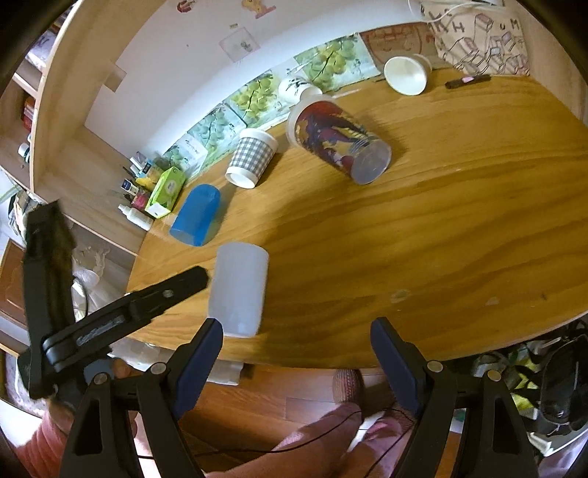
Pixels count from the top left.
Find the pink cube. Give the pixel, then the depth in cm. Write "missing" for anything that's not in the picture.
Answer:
missing
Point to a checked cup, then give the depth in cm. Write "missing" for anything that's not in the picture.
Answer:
(252, 158), 31.5 cm
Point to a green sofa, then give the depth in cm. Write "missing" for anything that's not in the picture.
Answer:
missing
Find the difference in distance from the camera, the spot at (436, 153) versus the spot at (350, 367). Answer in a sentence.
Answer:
Depth difference is 3.2 cm.
